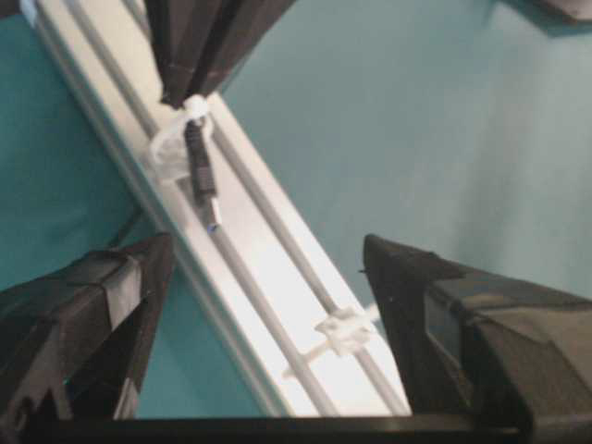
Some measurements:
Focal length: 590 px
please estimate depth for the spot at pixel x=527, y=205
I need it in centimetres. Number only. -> 38.0
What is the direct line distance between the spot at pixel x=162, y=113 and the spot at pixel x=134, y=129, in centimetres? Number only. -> 1.6
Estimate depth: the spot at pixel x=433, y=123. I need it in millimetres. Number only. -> 386
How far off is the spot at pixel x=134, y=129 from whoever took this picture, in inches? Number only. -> 11.0
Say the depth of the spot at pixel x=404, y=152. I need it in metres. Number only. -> 0.366
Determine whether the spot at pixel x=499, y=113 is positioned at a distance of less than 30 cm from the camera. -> nope
